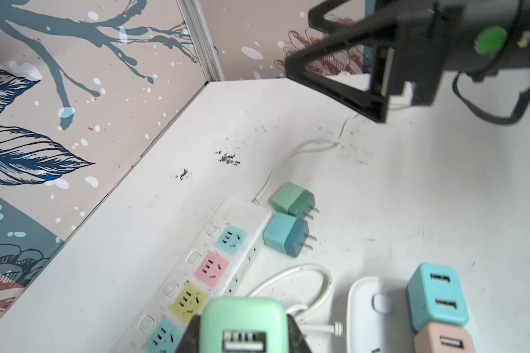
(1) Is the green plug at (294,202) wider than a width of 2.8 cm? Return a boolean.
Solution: True
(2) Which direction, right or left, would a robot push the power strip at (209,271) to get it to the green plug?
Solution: right
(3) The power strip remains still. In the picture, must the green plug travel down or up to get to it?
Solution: down
